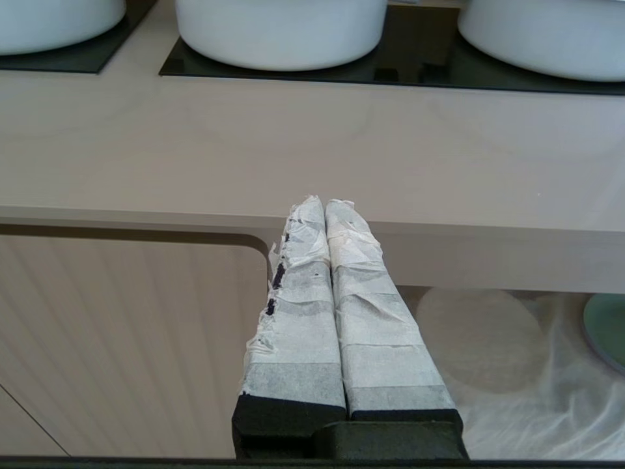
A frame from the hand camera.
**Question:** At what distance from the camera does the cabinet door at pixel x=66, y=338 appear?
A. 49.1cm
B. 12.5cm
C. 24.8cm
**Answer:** A.

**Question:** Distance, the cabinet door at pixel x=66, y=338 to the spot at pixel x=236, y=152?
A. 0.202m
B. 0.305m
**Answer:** B.

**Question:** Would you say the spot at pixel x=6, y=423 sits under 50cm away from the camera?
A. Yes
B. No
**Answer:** B.

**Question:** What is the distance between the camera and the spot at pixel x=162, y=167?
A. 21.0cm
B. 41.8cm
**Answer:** B.

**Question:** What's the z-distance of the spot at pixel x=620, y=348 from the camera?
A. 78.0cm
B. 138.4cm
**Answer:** A.

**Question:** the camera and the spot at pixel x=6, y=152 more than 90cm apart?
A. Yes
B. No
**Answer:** B.

